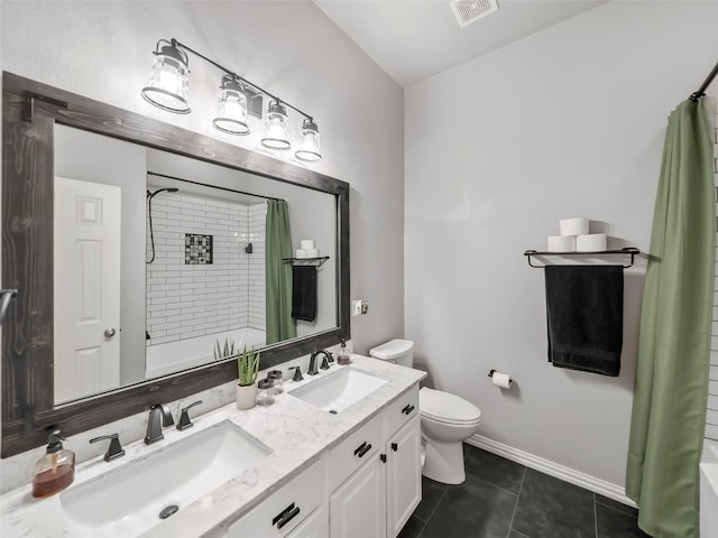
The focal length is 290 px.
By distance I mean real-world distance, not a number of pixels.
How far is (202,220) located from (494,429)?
233cm

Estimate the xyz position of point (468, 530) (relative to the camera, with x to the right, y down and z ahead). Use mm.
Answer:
(568, 1360, 1528)

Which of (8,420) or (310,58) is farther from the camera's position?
(310,58)

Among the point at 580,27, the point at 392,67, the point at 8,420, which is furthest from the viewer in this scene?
the point at 392,67

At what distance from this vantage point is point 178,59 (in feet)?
3.32

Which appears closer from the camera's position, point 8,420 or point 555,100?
point 8,420

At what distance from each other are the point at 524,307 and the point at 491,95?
59.9 inches

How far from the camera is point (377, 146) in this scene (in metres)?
2.21

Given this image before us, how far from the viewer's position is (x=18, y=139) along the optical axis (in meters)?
0.79

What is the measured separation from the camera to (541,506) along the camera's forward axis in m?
1.68

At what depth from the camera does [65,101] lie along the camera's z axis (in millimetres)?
861

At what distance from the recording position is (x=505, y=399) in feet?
6.86

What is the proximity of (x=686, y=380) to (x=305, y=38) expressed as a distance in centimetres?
258

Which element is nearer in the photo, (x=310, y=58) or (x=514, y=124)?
(x=310, y=58)

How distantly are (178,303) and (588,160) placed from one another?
91.9 inches

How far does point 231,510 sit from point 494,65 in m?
2.78

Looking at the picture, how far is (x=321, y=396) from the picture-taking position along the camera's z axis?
1.51 metres

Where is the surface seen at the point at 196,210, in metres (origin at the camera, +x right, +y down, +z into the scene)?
(-0.68, -0.25, 1.24)

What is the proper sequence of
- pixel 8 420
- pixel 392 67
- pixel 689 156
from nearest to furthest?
pixel 8 420 → pixel 689 156 → pixel 392 67

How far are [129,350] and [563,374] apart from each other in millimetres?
2300

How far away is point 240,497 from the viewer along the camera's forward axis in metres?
0.74

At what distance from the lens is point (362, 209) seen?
6.82 feet

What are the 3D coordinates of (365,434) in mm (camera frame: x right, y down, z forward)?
(25, 667, 1186)
